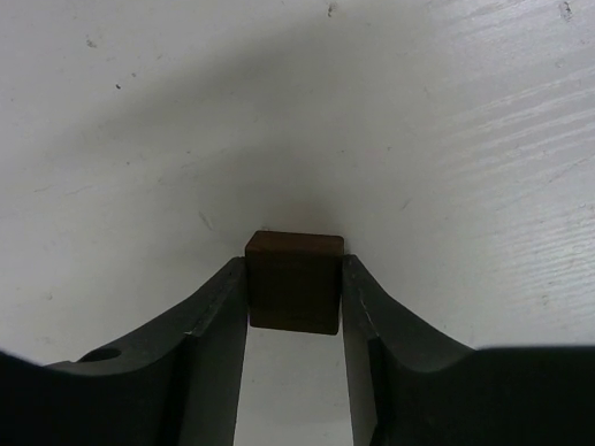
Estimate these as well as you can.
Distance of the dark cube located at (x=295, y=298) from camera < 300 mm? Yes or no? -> yes
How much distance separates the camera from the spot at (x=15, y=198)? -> 169 mm
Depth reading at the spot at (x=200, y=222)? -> 158 mm
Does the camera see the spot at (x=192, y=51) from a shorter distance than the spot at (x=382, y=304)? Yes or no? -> no
